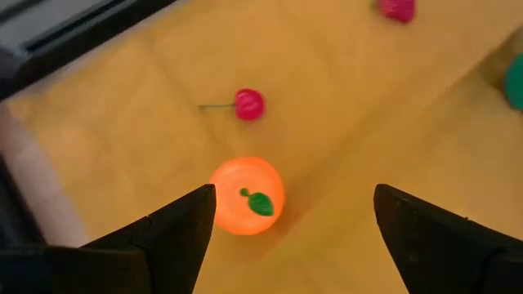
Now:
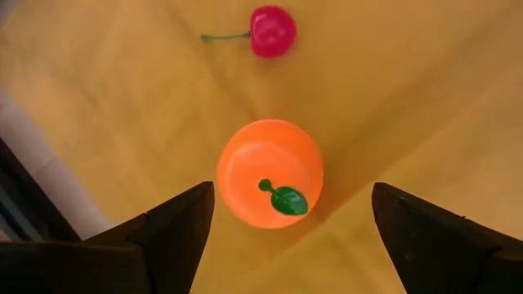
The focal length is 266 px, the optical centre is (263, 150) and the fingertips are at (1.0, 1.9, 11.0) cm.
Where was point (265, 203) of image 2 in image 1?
[244, 206]
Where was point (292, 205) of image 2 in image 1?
[264, 207]
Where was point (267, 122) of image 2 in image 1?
[245, 156]
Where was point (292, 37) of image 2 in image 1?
[264, 107]
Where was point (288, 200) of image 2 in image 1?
[260, 203]
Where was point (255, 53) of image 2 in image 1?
[237, 116]
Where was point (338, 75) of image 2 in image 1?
[294, 134]
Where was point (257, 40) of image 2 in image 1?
[239, 108]
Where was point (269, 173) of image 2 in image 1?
[247, 183]
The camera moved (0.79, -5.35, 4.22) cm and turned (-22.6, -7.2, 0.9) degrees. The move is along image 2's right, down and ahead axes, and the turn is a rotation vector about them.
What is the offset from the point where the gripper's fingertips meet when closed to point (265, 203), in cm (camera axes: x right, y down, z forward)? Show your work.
In image 1: (244, 206)
Lens distortion: small
With the camera's turn undone = (244, 206) rotated by (22.6, 7.2, -0.9) degrees = (278, 100)
Parallax in y = 100 - 203 = -103 px
Pixels from centre = 100 - 150 = -50 px
Depth = (focal length * move down - pixels from centre * move ahead) / parallax = (266 * (-5.35) - (-50) * 4.22) / (-103) = (-1423.1 - (-211)) / (-103) = -1212.1 / (-103) = 11.8 cm
Right of the camera = (x - centre x) * depth / focal length = (265 - 263) * 11.8 / 266 = 0.1 cm
Down from the camera = (y - centre y) * depth / focal length = (203 - 150) * 11.8 / 266 = 2.4 cm
Offset = (right, down, depth) - fingertips = (0.1, 2.4, 11.8) - (1.0, 1.9, 11.0) = (-0.9, 0.5, 0.8) cm
Between the fingers? maybe
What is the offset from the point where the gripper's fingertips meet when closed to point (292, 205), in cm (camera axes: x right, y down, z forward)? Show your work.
In image 1: (264, 207)
Lens distortion: small
With the camera's turn undone = (264, 207) rotated by (22.6, 7.2, -0.9) degrees = (298, 100)
Parallax in y = 100 - 205 = -105 px
Pixels from centre = 100 - 150 = -50 px
Depth = (focal length * move down - pixels from centre * move ahead) / parallax = (266 * (-5.35) - (-50) * 4.22) / (-105) = (-1423.1 - (-211)) / (-105) = -1212.1 / (-105) = 11.5 cm
Right of the camera = (x - centre x) * depth / focal length = (292 - 263) * 11.5 / 266 = 1.3 cm
Down from the camera = (y - centre y) * depth / focal length = (205 - 150) * 11.5 / 266 = 2.4 cm
Offset = (right, down, depth) - fingertips = (1.3, 2.4, 11.5) - (1.0, 1.9, 11.0) = (0.3, 0.5, 0.5) cm
Between the fingers? yes
